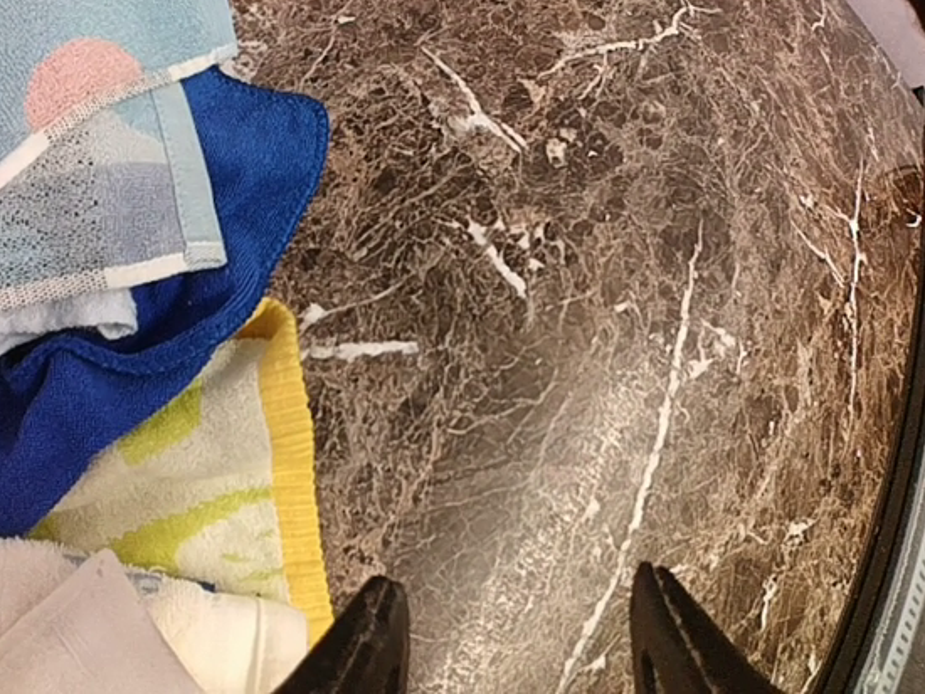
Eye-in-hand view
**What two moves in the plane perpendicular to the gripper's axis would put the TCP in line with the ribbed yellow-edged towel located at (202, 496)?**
0.10 meters to the left; 0.04 meters down

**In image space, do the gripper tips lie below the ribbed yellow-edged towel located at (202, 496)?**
yes

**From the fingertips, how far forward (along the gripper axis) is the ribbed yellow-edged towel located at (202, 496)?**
around 0.05 meters

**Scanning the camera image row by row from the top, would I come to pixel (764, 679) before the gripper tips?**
no

